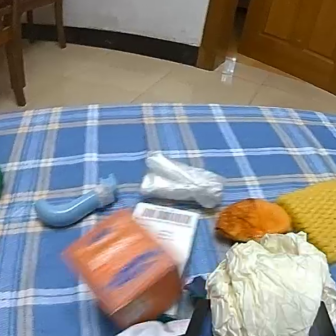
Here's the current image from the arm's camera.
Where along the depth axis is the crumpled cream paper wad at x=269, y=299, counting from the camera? 9.6 cm
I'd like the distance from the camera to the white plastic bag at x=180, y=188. 27.9 cm
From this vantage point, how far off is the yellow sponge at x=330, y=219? 26.3 cm
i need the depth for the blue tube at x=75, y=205 26.7 cm
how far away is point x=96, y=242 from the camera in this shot 17.7 cm
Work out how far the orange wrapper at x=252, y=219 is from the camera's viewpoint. 25.2 cm
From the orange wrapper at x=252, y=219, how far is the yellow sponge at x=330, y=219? 7.3 cm
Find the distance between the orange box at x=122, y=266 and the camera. 16.6 cm
